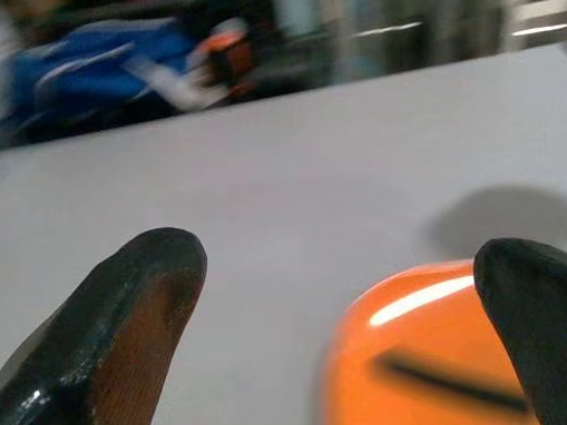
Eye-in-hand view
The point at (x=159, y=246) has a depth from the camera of 87 mm.
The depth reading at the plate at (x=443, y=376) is 242 mm.
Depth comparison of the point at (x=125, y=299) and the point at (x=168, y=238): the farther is the point at (x=168, y=238).
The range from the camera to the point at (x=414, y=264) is 325 mm.
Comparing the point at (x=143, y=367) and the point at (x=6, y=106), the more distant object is the point at (x=6, y=106).
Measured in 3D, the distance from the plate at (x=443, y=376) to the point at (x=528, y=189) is 216 mm.
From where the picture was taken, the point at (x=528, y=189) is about 381 mm away.
